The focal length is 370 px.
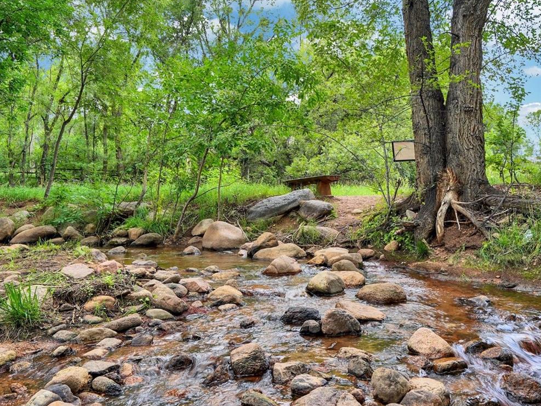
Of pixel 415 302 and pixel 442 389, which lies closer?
pixel 442 389

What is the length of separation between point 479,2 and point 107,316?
6.98 m

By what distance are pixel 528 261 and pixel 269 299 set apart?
3.38 meters

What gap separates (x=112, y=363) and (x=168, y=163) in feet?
23.4

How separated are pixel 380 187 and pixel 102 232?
7.33 meters

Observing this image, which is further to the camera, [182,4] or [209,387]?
[182,4]

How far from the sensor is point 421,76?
20.7ft

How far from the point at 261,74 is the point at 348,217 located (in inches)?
160

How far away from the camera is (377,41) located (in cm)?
648

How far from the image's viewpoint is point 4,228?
1009cm

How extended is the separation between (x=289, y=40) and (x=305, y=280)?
6066 mm

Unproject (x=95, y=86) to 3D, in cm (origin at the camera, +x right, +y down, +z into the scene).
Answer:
(-617, -423, 1380)

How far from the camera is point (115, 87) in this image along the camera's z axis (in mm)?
11276

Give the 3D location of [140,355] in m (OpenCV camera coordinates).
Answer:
(-1.00, 1.19, 3.12)

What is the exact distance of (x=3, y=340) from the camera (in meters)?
3.49

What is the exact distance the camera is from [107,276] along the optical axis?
4.69m

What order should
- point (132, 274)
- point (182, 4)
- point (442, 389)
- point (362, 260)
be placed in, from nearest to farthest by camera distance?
point (442, 389), point (132, 274), point (362, 260), point (182, 4)

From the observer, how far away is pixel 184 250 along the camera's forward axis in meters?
8.31

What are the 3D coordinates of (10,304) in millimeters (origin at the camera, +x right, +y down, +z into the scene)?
(-2324, 901, 3725)

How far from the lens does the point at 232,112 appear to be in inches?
335

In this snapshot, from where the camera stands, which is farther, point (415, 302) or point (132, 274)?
point (132, 274)

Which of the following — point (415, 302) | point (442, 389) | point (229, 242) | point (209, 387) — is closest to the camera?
point (442, 389)

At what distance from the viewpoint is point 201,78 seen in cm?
854
